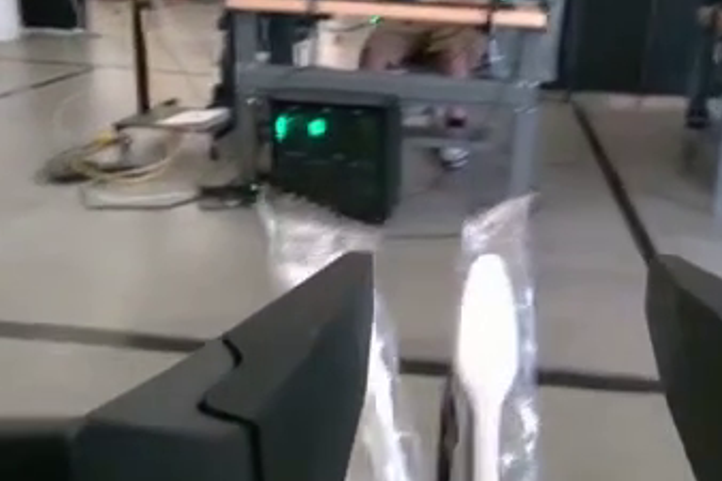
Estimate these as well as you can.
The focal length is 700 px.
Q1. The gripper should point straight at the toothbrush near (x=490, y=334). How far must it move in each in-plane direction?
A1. Left: 0.001 metres and down: 0.033 metres

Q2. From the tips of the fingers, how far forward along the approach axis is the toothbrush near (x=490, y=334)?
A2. About 0.034 metres

